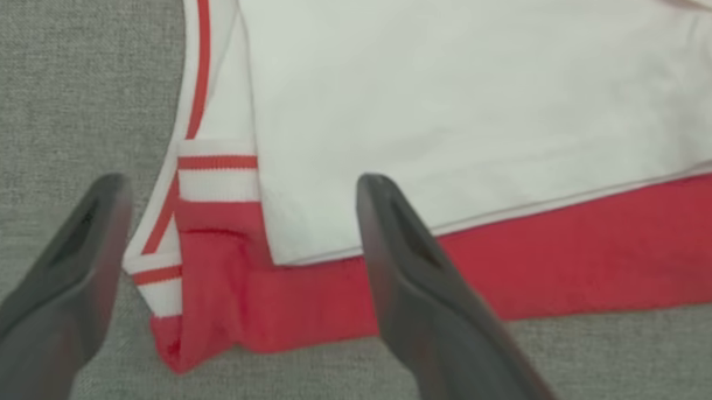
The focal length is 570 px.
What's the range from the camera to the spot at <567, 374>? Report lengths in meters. 0.183 meters
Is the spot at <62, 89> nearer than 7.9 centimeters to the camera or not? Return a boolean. False
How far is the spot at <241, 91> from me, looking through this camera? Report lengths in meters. 0.158 meters
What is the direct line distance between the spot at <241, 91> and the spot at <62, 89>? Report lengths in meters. 0.055 meters
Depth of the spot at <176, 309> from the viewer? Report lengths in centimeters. 14.7 centimeters
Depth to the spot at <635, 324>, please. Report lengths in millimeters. 187 millimeters
